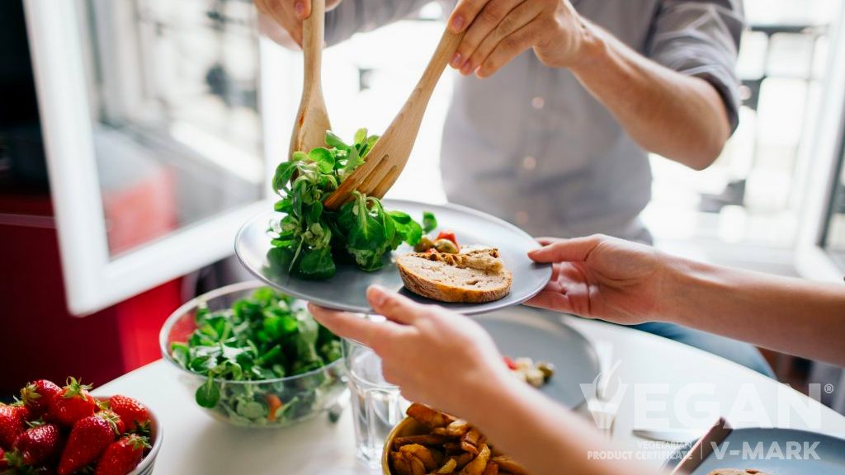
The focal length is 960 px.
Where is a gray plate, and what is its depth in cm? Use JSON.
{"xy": [387, 275], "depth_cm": 85.7}
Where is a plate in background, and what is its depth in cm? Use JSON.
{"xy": [545, 347], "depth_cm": 103.5}
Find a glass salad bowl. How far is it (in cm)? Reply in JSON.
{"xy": [253, 357], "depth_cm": 92.9}
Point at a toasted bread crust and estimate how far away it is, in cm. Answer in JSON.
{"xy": [452, 289], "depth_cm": 81.4}
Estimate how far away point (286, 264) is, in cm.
83.4
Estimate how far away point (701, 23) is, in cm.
122.4
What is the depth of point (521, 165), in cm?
133.9
